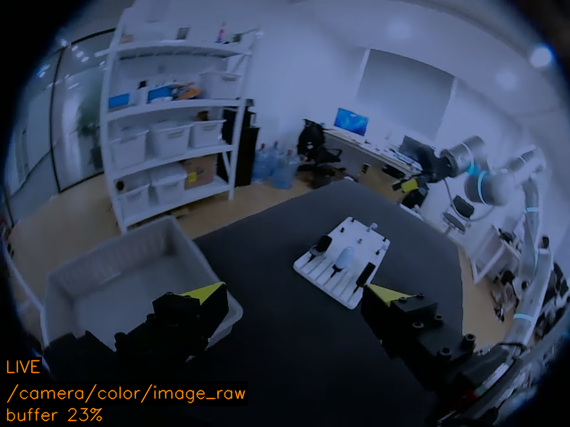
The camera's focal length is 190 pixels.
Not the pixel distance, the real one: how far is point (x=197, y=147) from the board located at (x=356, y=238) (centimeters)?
145 centimetres
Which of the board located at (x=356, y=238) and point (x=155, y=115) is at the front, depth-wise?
the board located at (x=356, y=238)
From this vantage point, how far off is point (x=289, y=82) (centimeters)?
199 centimetres
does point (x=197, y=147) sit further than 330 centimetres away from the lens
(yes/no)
no
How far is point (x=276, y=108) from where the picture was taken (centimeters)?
213 centimetres
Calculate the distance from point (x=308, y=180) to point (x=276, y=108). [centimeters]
111 centimetres
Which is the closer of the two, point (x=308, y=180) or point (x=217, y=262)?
point (x=217, y=262)
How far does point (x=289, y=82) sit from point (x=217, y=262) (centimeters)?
246 centimetres
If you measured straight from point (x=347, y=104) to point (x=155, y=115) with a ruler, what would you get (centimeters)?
279 centimetres
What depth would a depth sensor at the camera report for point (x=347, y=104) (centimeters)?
265 centimetres
